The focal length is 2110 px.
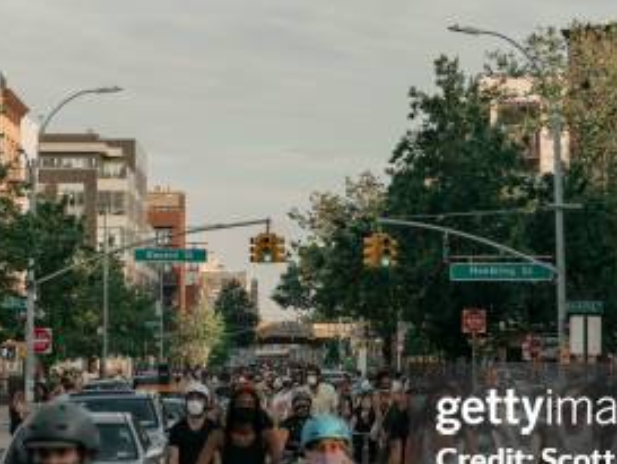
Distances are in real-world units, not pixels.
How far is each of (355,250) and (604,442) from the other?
52890 millimetres

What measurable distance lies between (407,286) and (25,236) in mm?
19521

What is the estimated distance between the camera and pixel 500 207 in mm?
66102

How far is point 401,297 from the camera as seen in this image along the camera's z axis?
6732 cm

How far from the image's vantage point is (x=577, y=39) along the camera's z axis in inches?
2919

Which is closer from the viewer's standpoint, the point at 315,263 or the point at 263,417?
the point at 263,417

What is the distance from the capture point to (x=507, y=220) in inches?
2587

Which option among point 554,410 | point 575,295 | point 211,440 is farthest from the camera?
point 575,295

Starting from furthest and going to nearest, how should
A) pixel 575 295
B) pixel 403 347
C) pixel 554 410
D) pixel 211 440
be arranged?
pixel 403 347, pixel 575 295, pixel 554 410, pixel 211 440

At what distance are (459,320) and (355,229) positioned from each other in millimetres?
4473

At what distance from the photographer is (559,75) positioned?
7254 cm

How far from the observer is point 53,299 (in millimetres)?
67819

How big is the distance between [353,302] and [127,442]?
45.9 meters

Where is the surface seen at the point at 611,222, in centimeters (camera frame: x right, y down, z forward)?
(962, -29, 6726)

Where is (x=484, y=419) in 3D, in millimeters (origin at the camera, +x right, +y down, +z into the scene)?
(1664, 1770, 19925)

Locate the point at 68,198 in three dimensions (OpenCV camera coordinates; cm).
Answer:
(-740, -105, 6521)

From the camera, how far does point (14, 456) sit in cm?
1816

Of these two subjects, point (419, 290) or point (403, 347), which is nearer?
point (419, 290)

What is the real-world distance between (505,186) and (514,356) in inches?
295

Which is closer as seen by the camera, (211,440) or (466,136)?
(211,440)

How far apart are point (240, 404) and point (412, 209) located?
1991 inches

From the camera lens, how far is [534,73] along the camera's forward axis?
231ft

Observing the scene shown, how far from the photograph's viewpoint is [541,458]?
74.5 ft
